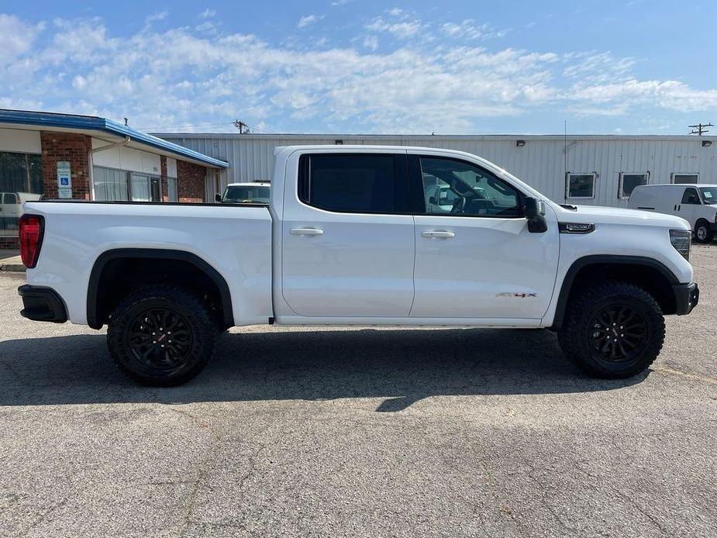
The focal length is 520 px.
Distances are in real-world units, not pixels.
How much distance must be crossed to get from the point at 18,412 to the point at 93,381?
0.69 m

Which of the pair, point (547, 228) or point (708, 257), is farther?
point (708, 257)

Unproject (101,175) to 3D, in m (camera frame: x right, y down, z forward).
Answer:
(-6.65, -2.42, 13.53)

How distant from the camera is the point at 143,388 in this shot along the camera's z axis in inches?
169

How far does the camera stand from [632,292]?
440cm

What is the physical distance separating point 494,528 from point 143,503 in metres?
1.76

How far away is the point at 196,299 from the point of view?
4.27 m

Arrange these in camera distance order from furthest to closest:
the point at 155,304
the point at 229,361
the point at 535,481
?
1. the point at 229,361
2. the point at 155,304
3. the point at 535,481

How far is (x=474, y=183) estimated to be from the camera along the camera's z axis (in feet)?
14.6

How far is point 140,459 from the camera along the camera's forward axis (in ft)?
10.2

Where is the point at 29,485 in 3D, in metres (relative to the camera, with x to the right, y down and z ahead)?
(-1.78, 1.17, 2.83)

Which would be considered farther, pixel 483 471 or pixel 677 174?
pixel 677 174

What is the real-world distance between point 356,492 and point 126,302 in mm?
2495

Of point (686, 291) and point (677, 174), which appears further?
point (677, 174)

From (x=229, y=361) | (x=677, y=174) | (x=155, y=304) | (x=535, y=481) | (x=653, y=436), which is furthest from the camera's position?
(x=677, y=174)

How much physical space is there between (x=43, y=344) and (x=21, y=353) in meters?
0.32

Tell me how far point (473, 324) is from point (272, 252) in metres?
1.79

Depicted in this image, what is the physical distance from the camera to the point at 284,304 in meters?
4.27

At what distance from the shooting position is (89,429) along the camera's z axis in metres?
3.52

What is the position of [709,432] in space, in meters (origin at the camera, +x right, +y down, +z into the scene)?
(2.36, 1.10, 3.52)

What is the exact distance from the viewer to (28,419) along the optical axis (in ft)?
12.0

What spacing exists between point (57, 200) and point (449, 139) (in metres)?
16.9

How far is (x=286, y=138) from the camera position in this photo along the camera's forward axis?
64.7ft
